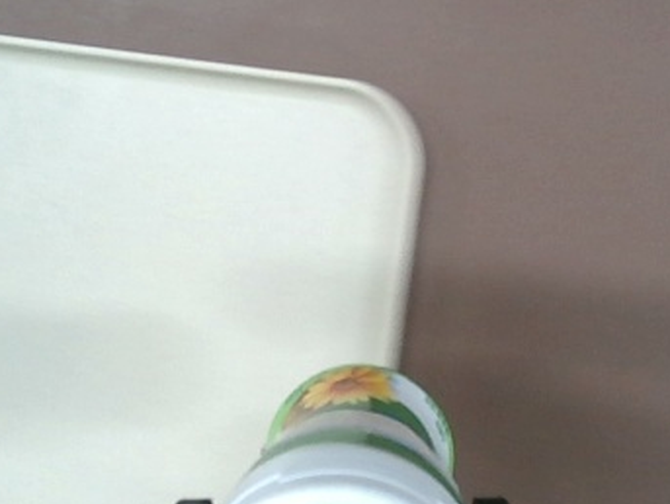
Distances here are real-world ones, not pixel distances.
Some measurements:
How much distance lies between the spot at <536, 335> and the spot at <366, 411>, point to point? -> Approximately 18.3 cm.
Depth to the tray near <53, 305>, please. -> Approximately 34.1 cm.
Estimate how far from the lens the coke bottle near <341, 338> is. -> Not found.
From the camera, how far is the spot at <342, 43>? -> Approximately 31.8 cm.
